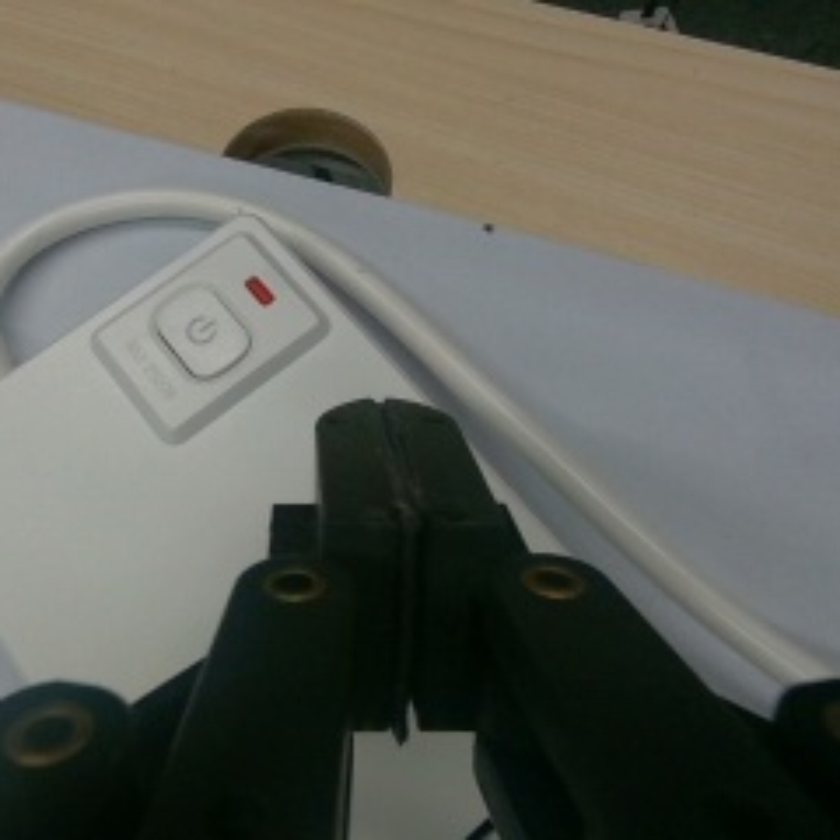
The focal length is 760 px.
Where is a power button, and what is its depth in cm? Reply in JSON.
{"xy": [197, 327], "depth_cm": 14.4}
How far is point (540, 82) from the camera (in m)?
0.222
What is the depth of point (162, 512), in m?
0.134
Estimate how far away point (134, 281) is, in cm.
17.8
